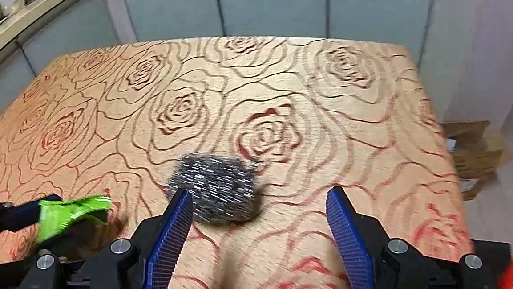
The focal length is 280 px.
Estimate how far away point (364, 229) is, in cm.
8.6
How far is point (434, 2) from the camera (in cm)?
73.0
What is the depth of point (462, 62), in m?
0.63
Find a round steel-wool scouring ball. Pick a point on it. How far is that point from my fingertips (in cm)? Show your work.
Where the fingertips would meet: pixel (262, 202), depth ≈ 12.9 cm
Round steel-wool scouring ball: pixel (215, 189), depth ≈ 16.1 cm
Ahead = object depth - fingertip depth = 16.1 - 12.9 = 3.2 cm
Right of the fingertips ≈ -2.8 cm
Down from the fingertips ≈ 0.2 cm
Total distance = sqrt(ahead^2 + right^2 + down^2) = sqrt(3.2^2 + (-2.8)^2 + 0.2^2) = 4.3 cm
